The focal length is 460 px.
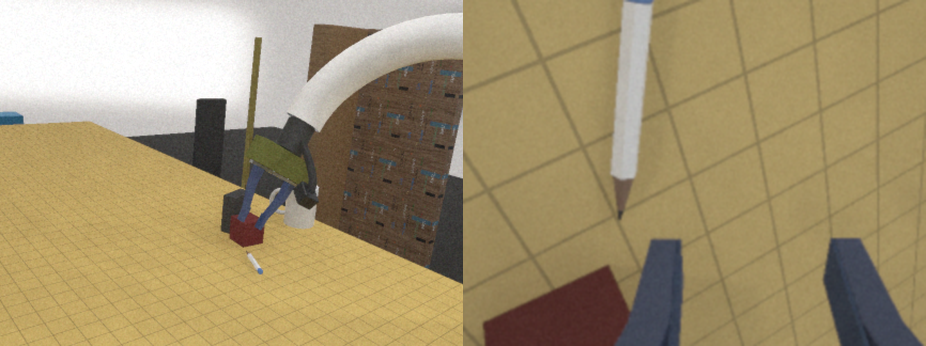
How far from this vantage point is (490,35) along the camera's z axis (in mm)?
128

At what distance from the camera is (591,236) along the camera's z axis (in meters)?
0.176

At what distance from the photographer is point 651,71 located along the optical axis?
15.4 centimetres

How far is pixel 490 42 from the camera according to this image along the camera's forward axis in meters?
0.129

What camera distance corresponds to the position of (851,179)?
230 millimetres

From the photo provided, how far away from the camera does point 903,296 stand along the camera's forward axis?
1.045 feet

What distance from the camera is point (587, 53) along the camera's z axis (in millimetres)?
142
